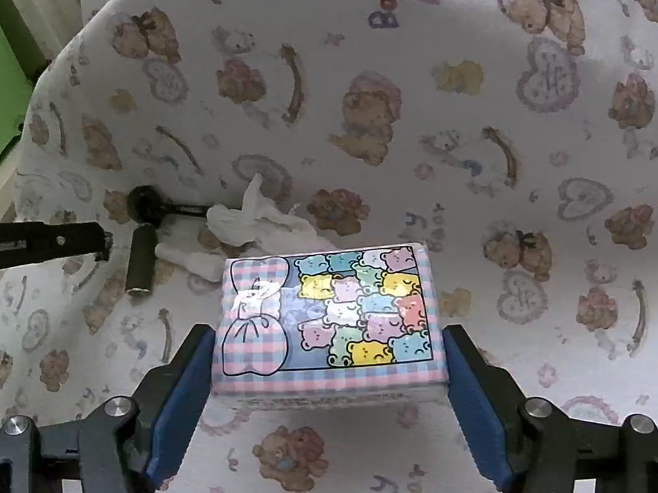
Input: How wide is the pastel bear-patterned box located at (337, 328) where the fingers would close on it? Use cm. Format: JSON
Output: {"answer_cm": 6.8}
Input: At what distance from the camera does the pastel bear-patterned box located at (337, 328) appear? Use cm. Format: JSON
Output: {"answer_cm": 11.3}
